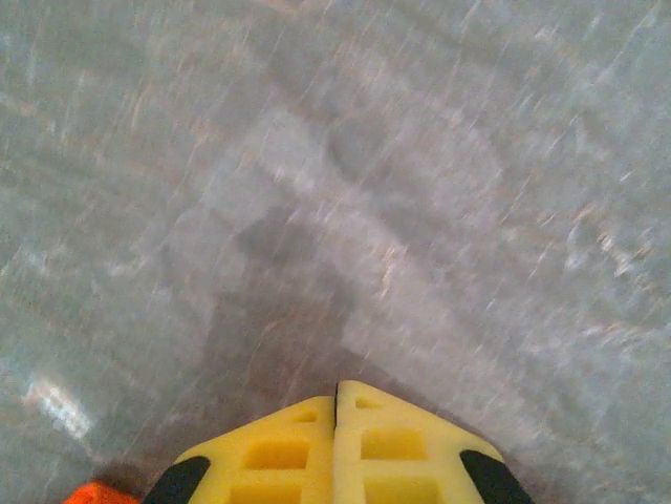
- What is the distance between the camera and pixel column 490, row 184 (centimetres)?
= 17.6
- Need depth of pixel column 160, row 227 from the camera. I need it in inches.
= 6.3
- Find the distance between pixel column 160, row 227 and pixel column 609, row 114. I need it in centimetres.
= 19.9
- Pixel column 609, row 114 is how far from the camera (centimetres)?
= 18.3
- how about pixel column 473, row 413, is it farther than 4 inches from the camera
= yes
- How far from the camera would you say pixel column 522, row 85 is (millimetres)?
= 177
